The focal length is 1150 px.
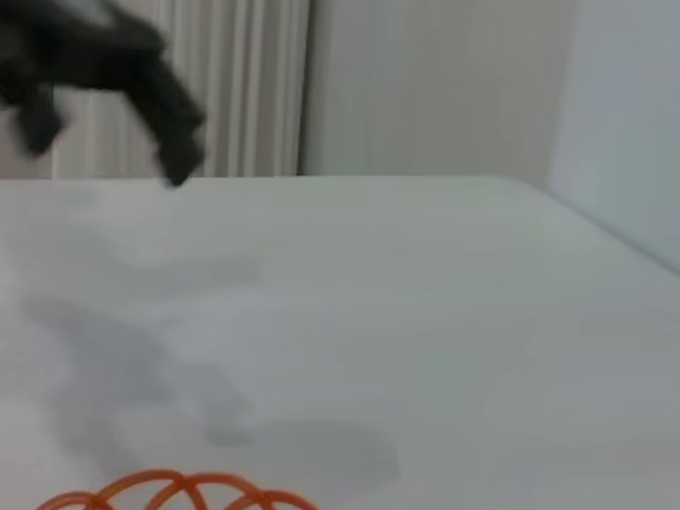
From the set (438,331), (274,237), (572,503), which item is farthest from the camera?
(274,237)

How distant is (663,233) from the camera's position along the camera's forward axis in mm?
795

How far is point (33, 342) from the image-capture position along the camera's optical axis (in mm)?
593

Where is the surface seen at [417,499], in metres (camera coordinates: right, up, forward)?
(0.032, -0.101, 0.485)

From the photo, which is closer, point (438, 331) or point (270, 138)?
point (438, 331)

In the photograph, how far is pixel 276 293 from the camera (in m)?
0.681

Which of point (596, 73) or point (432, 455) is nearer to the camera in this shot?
point (432, 455)

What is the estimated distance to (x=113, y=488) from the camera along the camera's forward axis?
39.9 cm

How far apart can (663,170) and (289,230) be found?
10.08 inches

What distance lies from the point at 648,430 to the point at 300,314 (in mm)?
198

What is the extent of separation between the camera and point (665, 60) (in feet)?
2.593

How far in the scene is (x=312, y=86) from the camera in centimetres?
162.0

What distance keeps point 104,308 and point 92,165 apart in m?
1.252

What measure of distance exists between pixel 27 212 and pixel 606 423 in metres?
0.418

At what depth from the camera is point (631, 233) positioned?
83.0cm

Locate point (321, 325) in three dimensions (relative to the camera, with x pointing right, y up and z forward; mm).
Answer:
(-10, -39, 645)

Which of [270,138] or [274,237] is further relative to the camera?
[270,138]

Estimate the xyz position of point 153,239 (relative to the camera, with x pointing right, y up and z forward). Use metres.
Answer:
(-0.122, 0.010, 0.753)

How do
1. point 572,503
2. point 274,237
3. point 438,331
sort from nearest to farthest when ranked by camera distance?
point 572,503 → point 438,331 → point 274,237

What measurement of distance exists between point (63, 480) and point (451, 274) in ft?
1.083

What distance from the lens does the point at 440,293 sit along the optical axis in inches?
27.70

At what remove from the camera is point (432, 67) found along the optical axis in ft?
3.904

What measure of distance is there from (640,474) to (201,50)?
122.9 cm
